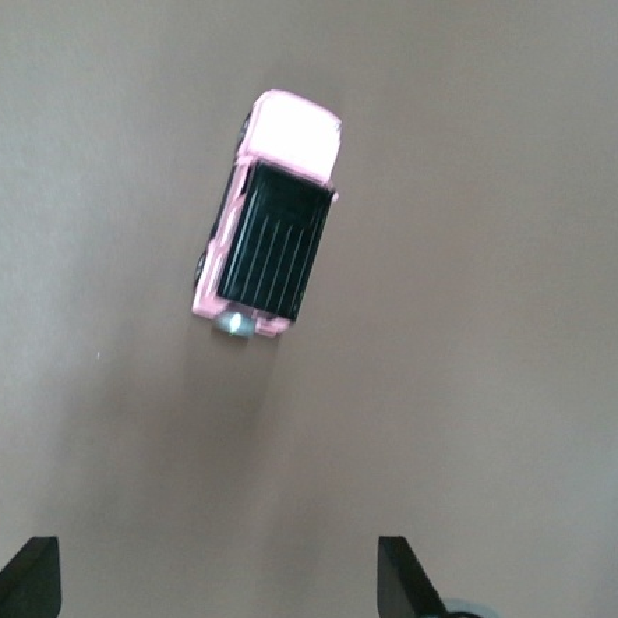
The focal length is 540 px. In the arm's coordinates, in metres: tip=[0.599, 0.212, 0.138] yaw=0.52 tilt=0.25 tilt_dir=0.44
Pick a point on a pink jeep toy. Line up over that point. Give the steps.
Pink jeep toy: pixel (271, 215)
Where the gripper would land: (172, 427)
Gap right in the picture ≈ 0.047 m
Gap up in the picture ≈ 0.111 m
Picture right, in the arm's axes = (cos(yaw), sin(yaw)) = (cos(0.52), sin(0.52)) = (0.868, 0.497)
Picture up, in the arm's axes = (-sin(yaw), cos(yaw)) = (-0.497, 0.868)
Move = gap right × picture right + gap up × picture up = 0.047 × (0.868, 0.497) + 0.111 × (-0.497, 0.868) = (-0.014, 0.120) m
Target = tip + move = (0.599, 0.212) + (-0.014, 0.120) = (0.585, 0.332) m
Length of the move = √((-0.014)² + 0.120²) = 0.121 m
Lined up already (within 0.02 m)? 0.121 ≥ 0.02, so no
